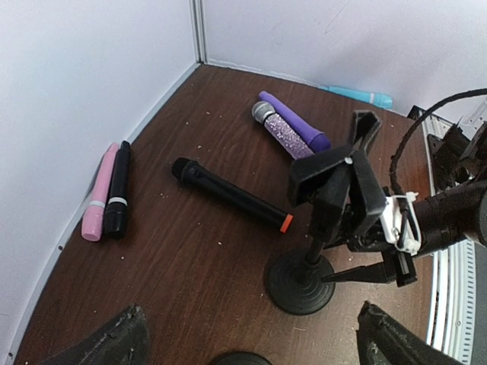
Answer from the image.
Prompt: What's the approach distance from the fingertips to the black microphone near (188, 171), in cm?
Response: Roughly 36.6 centimetres.

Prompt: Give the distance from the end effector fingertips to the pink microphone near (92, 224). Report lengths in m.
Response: 0.417 metres away.

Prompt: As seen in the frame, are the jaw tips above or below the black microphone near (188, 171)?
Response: In the frame, the jaw tips are below the black microphone near (188, 171).

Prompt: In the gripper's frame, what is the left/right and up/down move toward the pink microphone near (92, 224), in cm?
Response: The alignment correction needed for the pink microphone near (92, 224) in the gripper's frame is 28.7 centimetres left and 13.4 centimetres down.

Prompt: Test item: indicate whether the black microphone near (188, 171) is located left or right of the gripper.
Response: Going by the photo, left.

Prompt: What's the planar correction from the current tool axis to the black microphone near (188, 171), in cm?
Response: It's 11.8 centimetres left and 7.0 centimetres down in the gripper's frame.

